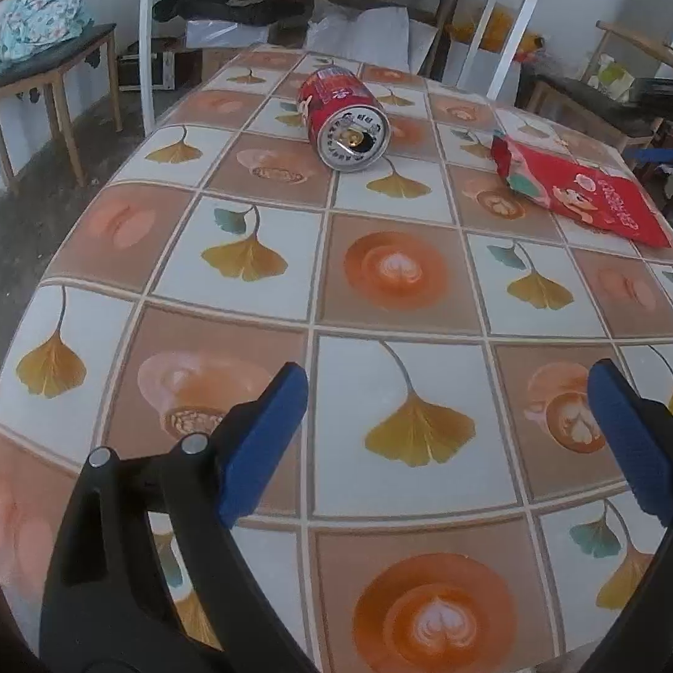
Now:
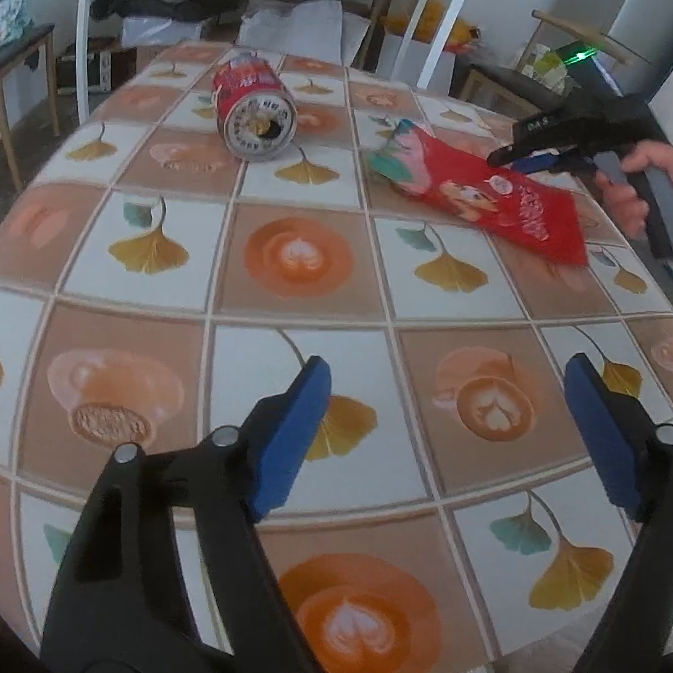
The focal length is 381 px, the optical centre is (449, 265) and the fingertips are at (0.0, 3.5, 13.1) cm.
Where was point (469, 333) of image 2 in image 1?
[557, 349]
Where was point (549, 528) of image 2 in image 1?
[620, 535]
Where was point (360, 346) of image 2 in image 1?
[459, 359]
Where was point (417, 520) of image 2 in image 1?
[507, 524]
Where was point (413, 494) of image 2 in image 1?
[505, 499]
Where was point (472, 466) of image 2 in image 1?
[558, 475]
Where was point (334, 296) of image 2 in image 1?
[434, 310]
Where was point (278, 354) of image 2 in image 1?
[382, 365]
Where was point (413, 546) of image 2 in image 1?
[502, 548]
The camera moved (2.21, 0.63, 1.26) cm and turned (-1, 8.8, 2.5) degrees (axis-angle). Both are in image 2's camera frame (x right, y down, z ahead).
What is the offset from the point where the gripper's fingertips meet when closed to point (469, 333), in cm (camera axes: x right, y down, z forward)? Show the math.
In image 1: (557, 349)
Lens distortion: too large to triangulate
Estimated depth ≈ 22.1 cm
Right of the camera = (x - centre x) * depth / focal length = (469 - 449) * 22.1 / 381 = 1.2 cm
Down from the camera = (y - centre y) * depth / focal length = (333 - 265) * 22.1 / 381 = 3.9 cm
From the fingertips = (right, down, depth) - fingertips = (1.2, 3.9, 22.1) - (0.0, 3.5, 13.1) = (1.2, 0.4, 9.0) cm
Would closing now pinch that exact spot? no
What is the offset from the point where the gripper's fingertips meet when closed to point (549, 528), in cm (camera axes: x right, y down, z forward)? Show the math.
In image 1: (620, 535)
Lens distortion: too large to triangulate
Estimated depth ≈ 14.4 cm
Right of the camera ≈ 4.8 cm
Down from the camera ≈ 12.5 cm
From the fingertips = (right, down, depth) - fingertips = (4.8, 12.5, 14.4) - (0.0, 3.5, 13.1) = (4.8, 9.0, 1.3) cm
Would closing now pinch that exact spot? no
